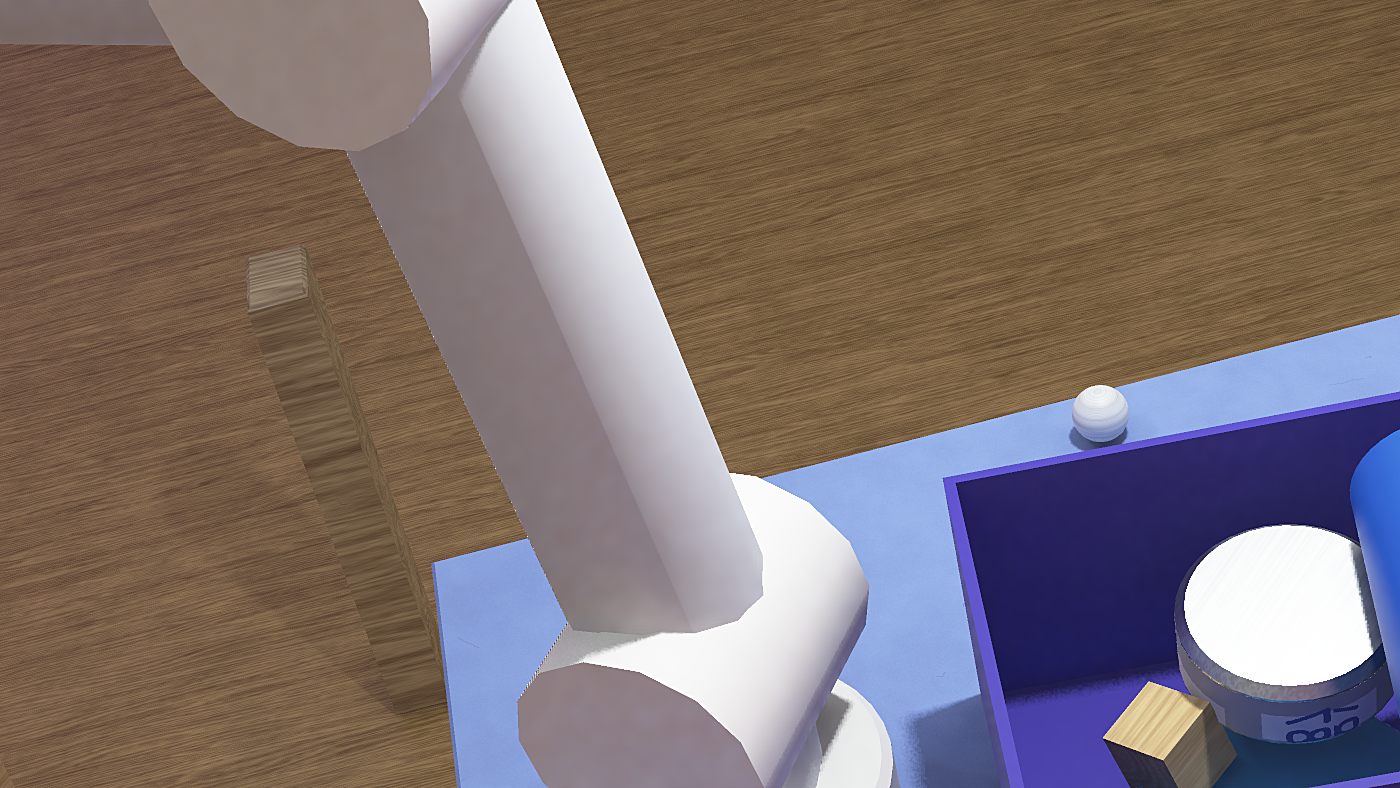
> how far away is the can seen at (1283, 635) from the camera in this shot
Report lengths in m. Leave out the unit.
0.940
> What's the distance between the can seen at (1283, 635) and the ball seen at (1100, 413) in m? Leave out the unit.
0.245
> Find the depth of the block seen at (1169, 741). Report lengths in m. Leave out the unit.
0.944
> Is point (931, 685) more in the foreground than point (737, 355)?
Yes.
